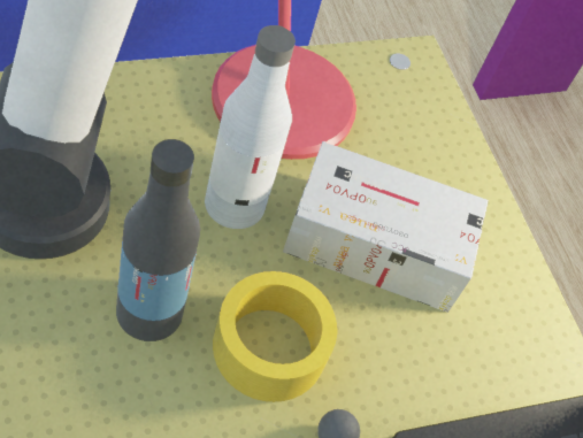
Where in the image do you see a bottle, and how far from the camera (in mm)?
(159, 247), 721 mm

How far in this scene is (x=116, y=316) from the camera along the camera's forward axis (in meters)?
0.847

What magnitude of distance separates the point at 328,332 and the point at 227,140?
18.7 cm

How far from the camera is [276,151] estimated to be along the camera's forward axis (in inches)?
32.96

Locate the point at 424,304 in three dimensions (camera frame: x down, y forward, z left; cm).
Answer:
(8.0, 91.7, -12.6)

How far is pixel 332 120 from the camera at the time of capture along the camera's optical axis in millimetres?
1001

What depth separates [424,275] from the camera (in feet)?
2.890

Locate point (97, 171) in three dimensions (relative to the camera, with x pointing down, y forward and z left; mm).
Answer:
(-44, 887, 182)

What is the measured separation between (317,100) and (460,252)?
9.49 inches

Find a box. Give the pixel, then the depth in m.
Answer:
(388, 228), 0.877 m

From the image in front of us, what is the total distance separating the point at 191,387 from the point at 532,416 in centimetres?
30.2

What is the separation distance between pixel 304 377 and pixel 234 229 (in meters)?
0.184

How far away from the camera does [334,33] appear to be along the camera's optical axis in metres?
2.423

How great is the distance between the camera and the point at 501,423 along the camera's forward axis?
0.850 metres

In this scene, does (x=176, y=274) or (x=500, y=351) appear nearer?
(x=176, y=274)

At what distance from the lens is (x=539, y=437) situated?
0.850m

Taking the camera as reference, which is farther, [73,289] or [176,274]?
[73,289]

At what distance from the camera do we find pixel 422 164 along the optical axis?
1014mm
